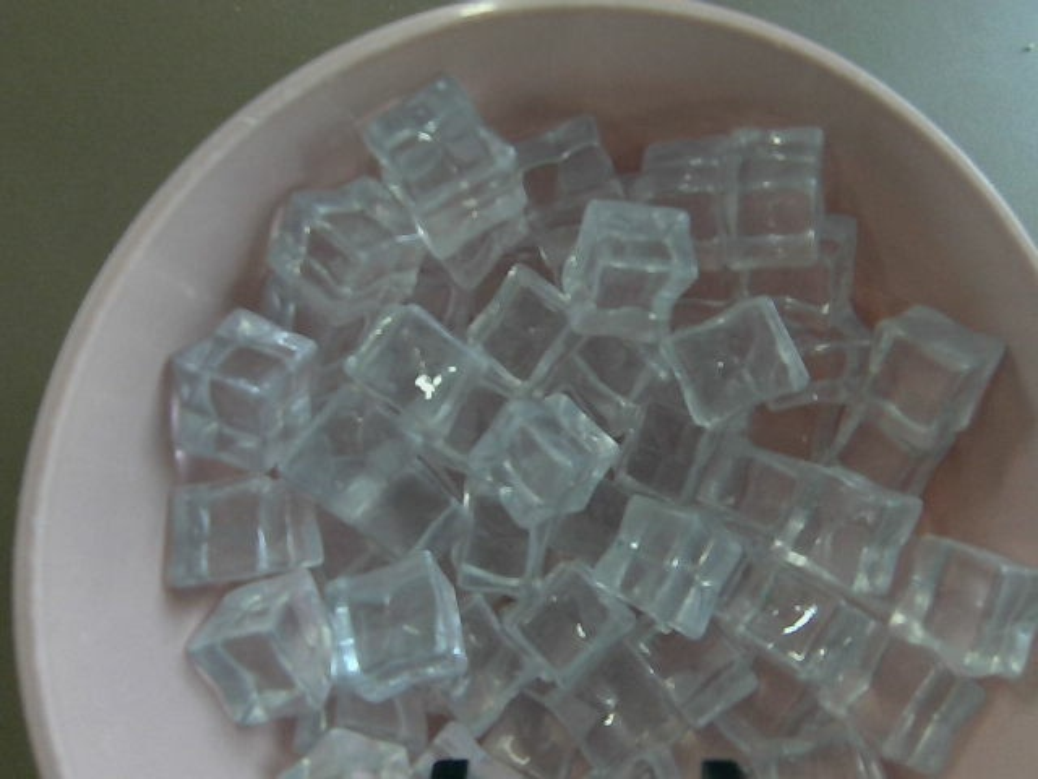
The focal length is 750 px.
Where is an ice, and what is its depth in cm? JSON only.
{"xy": [544, 455], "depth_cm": 17.0}
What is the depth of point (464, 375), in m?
0.169
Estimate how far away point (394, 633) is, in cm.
16.3
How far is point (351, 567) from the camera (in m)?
0.168
